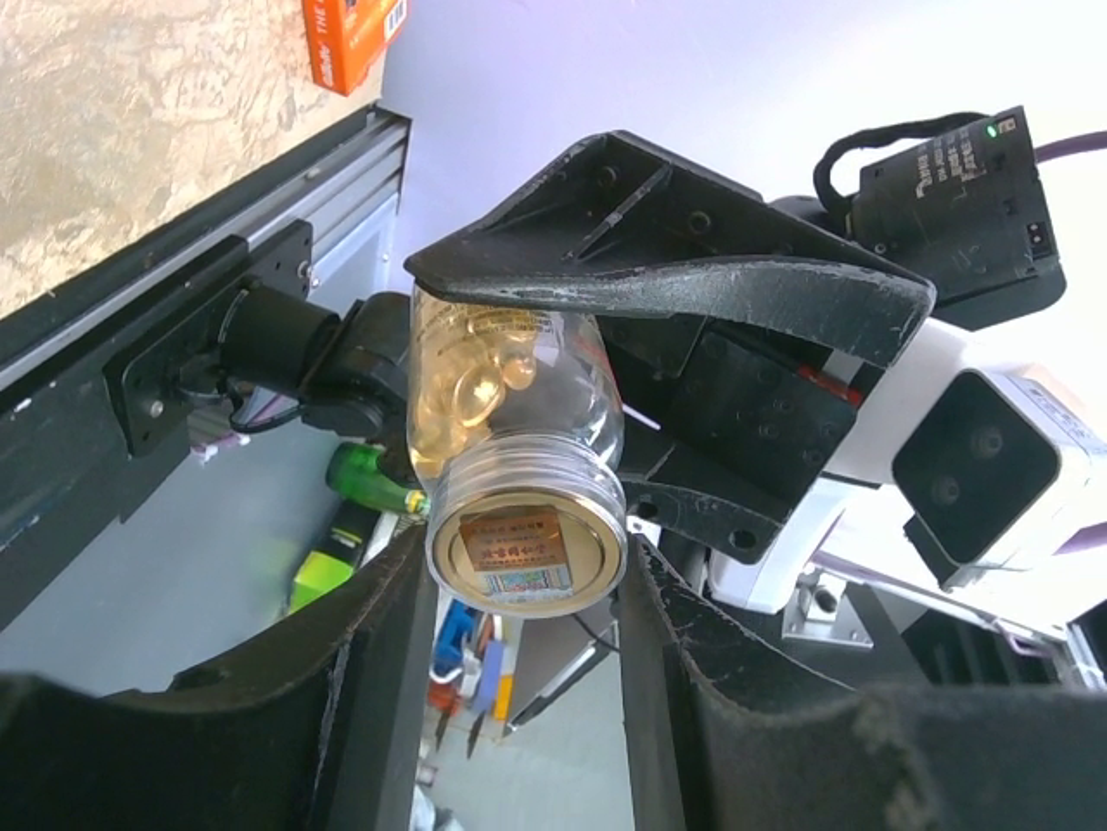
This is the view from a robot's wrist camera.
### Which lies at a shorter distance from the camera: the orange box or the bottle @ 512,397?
the bottle

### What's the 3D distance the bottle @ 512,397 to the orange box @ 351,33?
around 0.379 m

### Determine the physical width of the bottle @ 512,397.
around 0.048 m

